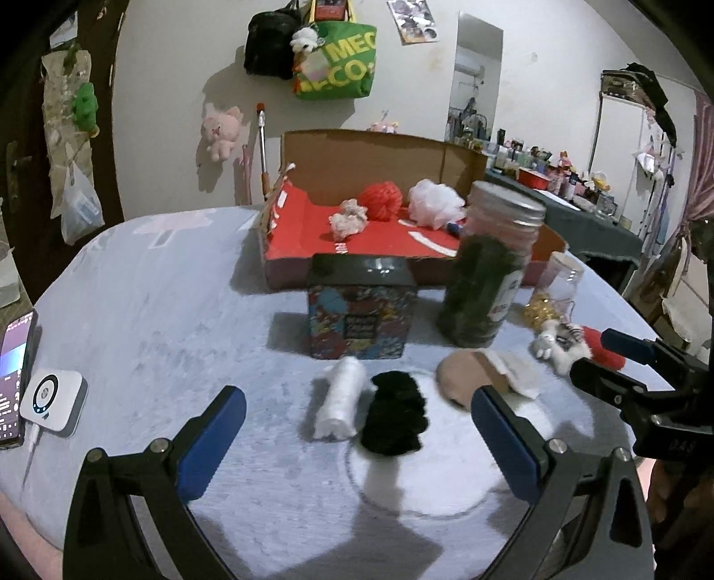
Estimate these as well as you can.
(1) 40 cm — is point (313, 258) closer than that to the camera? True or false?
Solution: true
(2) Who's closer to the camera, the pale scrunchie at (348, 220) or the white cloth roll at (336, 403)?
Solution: white cloth roll
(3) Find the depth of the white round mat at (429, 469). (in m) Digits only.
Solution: 0.133
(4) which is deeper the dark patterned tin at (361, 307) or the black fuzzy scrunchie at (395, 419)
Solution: dark patterned tin
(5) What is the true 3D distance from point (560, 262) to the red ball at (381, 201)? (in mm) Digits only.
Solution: 267
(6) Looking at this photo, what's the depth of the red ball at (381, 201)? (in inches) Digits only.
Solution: 15.2
